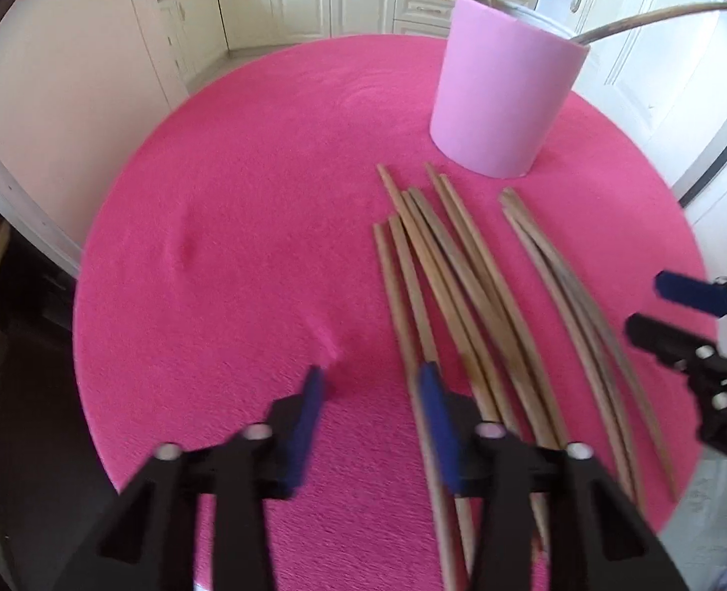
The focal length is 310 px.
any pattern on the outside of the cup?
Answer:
No, the visible outside is plain with no pattern.
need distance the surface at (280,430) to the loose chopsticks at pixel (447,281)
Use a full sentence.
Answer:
The distance from the surface at (280,430) to the loose chopsticks at pixel (447,281) is 10.1 centimeters.
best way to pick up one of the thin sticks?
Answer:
pinch it across its width
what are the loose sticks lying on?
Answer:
a round table with a bright pink cover
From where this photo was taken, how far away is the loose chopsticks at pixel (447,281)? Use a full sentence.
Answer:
The image puts the loose chopsticks at pixel (447,281) at a depth of 14.4 centimeters.
